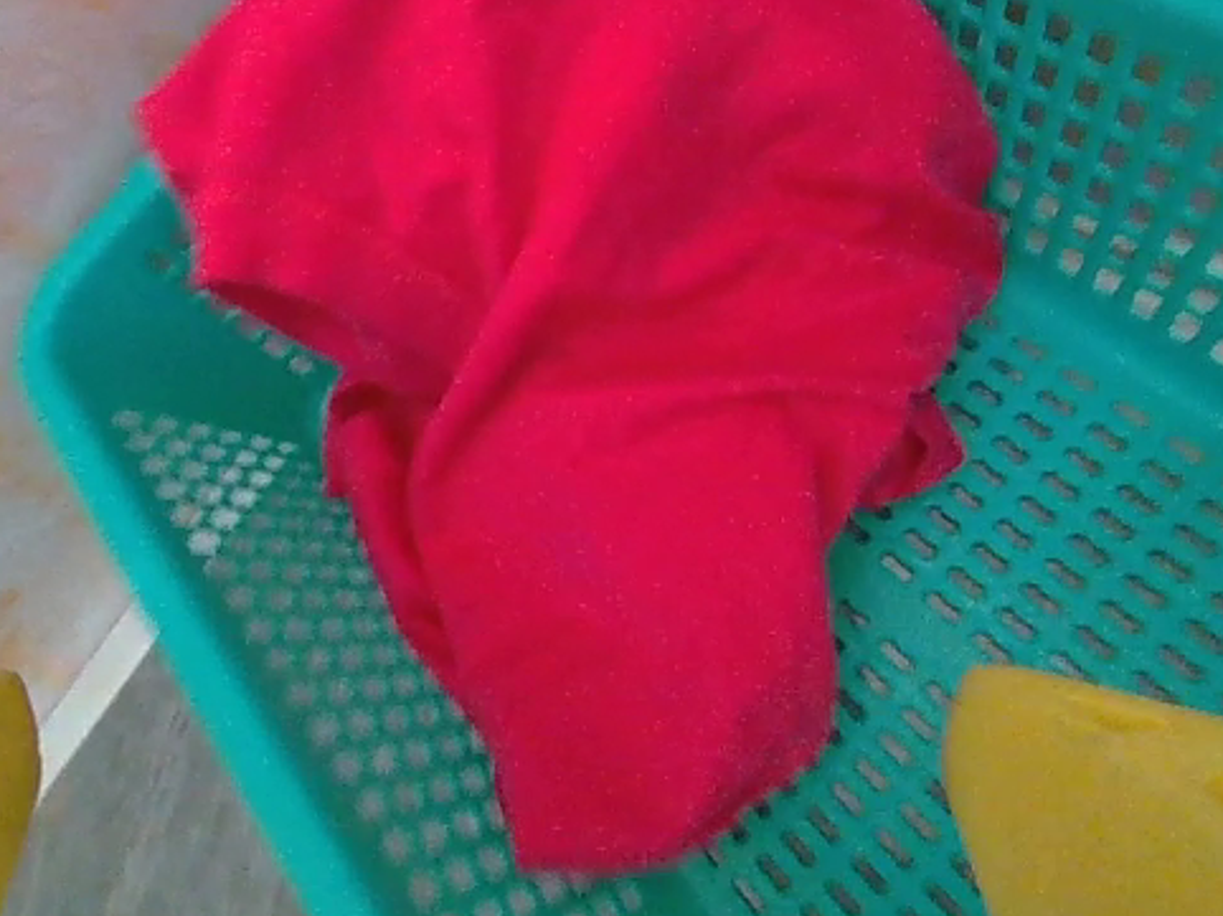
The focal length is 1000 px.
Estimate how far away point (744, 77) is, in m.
0.250
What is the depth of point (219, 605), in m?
0.244
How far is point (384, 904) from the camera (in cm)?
19.5
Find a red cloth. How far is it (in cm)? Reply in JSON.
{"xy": [602, 153], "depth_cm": 24.5}
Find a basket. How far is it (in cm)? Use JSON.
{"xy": [1102, 541], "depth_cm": 25.4}
